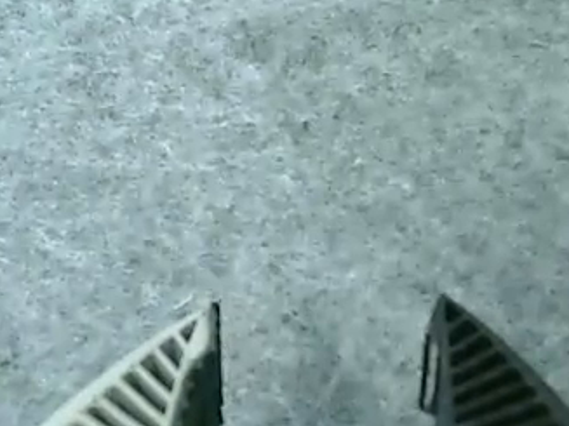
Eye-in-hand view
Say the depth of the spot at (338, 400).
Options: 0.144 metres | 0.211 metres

0.144 metres

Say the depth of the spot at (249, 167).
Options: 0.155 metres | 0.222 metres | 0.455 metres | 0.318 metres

0.155 metres

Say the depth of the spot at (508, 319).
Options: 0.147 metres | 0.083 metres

0.147 metres

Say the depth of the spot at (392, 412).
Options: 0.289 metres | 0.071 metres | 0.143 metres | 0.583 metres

0.143 metres

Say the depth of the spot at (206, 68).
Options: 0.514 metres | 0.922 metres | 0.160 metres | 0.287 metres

0.160 metres

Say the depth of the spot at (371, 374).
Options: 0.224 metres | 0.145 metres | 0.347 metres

0.145 metres

